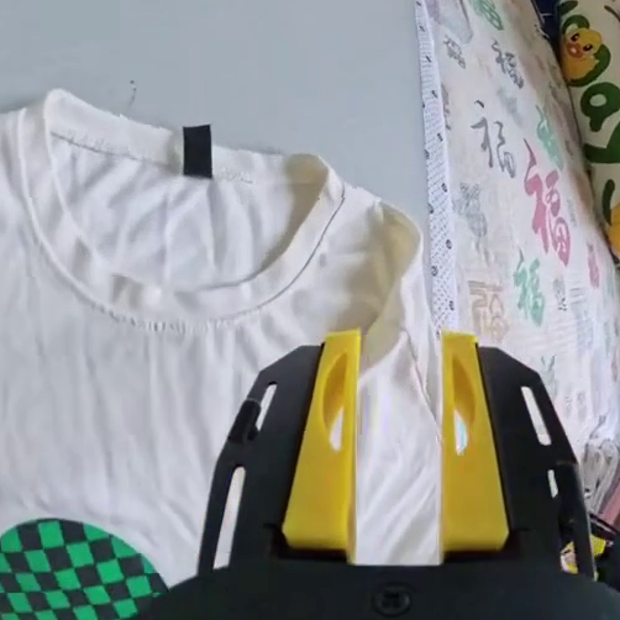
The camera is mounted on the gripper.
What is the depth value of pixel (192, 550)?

175mm

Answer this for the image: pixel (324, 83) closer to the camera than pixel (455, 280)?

yes

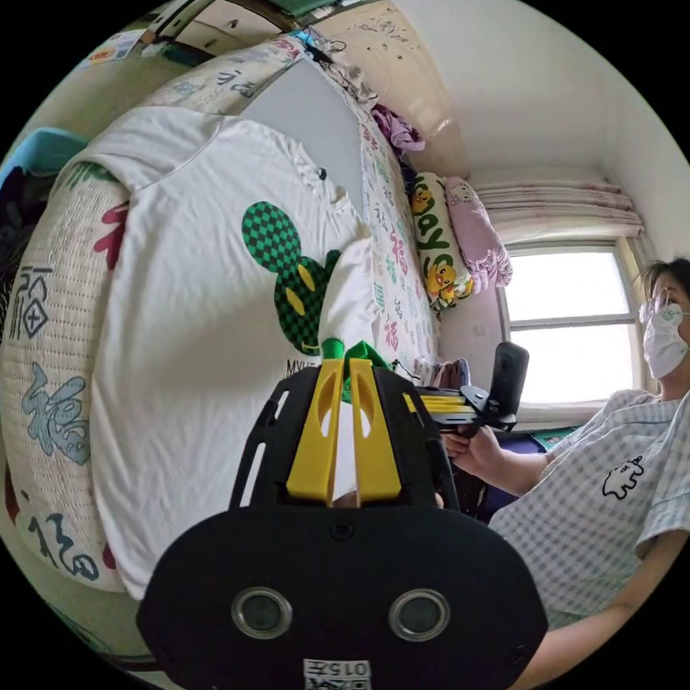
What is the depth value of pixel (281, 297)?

317mm

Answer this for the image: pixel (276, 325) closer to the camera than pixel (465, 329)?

yes

